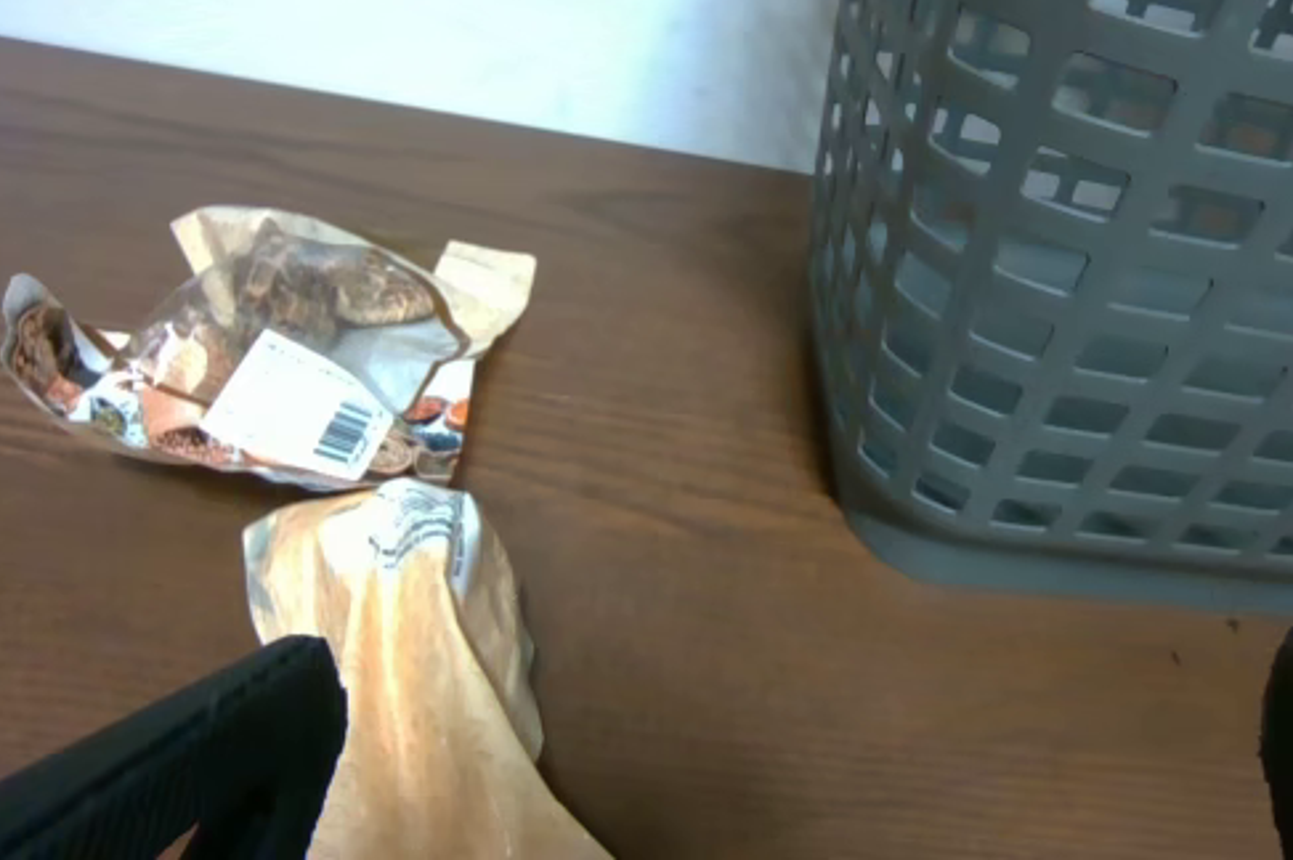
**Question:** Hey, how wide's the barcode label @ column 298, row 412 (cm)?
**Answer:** roughly 4.9 centimetres

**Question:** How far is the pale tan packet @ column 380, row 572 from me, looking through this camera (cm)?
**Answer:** roughly 21.7 centimetres

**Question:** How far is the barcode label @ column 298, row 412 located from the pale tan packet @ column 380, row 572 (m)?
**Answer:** roughly 0.086 metres

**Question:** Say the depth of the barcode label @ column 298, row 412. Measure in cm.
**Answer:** roughly 27.4 centimetres

